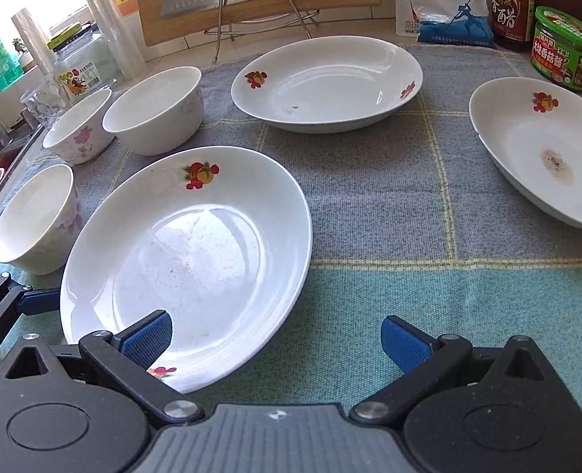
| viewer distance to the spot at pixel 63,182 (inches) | 9.7 |
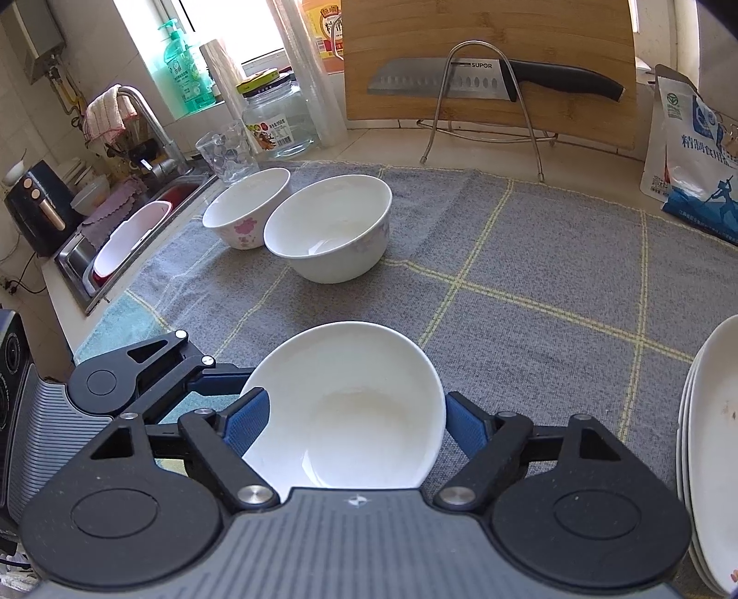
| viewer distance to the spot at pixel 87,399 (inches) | 5.3 |
